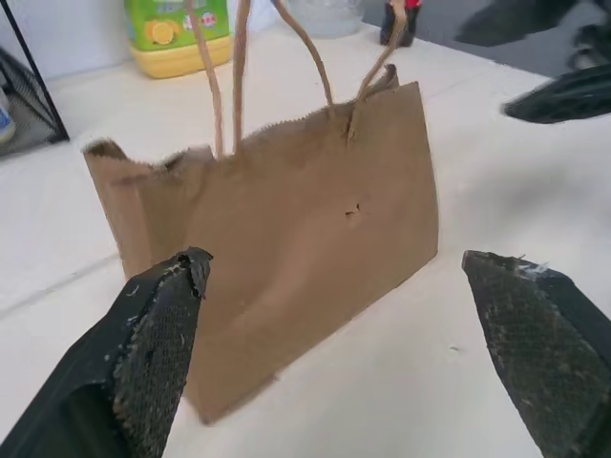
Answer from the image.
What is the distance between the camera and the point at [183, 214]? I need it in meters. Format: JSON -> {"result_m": 0.158}
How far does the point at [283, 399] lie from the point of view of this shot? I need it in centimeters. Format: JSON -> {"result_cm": 21.7}
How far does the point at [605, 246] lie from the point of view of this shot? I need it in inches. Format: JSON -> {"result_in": 12.1}
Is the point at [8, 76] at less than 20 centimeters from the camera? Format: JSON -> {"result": false}
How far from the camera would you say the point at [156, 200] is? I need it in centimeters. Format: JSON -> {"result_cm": 14.5}
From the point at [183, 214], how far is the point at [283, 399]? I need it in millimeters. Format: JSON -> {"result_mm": 127}
